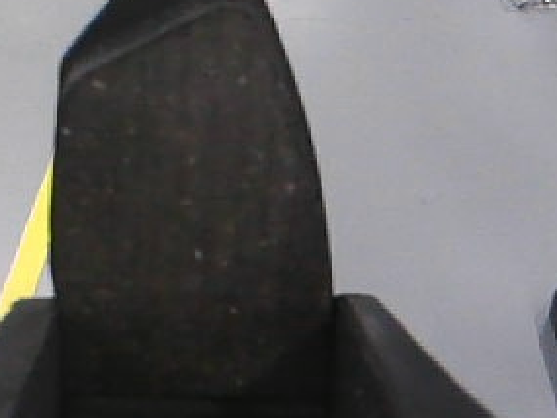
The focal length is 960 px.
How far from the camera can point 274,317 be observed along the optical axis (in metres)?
0.12

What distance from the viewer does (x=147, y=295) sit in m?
0.12

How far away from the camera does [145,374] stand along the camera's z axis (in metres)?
0.12

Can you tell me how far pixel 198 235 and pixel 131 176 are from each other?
1.1 centimetres

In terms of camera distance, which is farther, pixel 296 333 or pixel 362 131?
pixel 362 131

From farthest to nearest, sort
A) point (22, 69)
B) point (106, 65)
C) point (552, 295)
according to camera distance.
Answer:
point (22, 69)
point (552, 295)
point (106, 65)

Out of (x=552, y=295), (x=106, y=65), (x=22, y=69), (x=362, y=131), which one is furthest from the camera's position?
(x=22, y=69)

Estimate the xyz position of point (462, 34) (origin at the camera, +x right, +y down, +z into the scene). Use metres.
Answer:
(0.405, -0.389, 2.160)

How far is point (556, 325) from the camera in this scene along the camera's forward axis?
1475 mm

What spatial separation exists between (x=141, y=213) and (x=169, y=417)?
0.084 feet

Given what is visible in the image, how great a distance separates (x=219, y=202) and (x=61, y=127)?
0.072ft

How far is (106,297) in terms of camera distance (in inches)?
4.69

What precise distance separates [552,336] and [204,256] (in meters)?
1.45

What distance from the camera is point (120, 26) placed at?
123mm

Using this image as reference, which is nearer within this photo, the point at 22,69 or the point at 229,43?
the point at 229,43

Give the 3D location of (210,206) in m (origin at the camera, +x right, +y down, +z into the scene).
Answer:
(-0.009, 0.000, 0.120)

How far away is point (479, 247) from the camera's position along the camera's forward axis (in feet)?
5.39

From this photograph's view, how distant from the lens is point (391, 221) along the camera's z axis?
1691mm

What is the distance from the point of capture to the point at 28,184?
1.77 metres

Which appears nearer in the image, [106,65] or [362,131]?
[106,65]

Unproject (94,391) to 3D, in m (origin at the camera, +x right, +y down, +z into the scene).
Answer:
(-0.023, 0.023, 0.120)

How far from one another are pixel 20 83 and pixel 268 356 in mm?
2011
